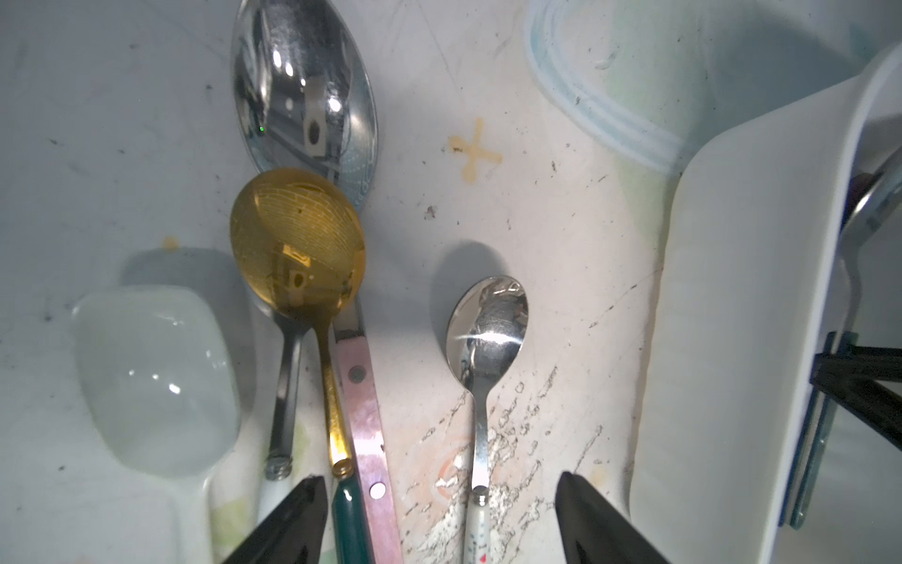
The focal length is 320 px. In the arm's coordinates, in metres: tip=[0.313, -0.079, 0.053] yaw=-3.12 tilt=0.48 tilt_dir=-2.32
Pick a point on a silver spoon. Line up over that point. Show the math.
Silver spoon: pixel (486, 325)
Where the gripper would land: (410, 410)
Error right in the image ≈ 0.025 m
Error up in the image ≈ 0.035 m
Image right, in the arm's axes = (cos(yaw), sin(yaw)) = (cos(-3.12), sin(-3.12)) = (-1.000, -0.022)
Image up, in the arm's axes = (-sin(yaw), cos(yaw)) = (0.022, -1.000)
Move = error right · image right + error up · image up = 0.025 · (-1.000, -0.022) + 0.035 · (0.022, -1.000) = (-0.024, -0.036) m
Target = tip + move = (0.313, -0.079) + (-0.024, -0.036) = (0.289, -0.115) m
Length of the move = √((-0.024)² + (-0.036)²) = 0.043 m
Lined up before the move (within 0.02 m)? 0.043 ≥ 0.02, so no
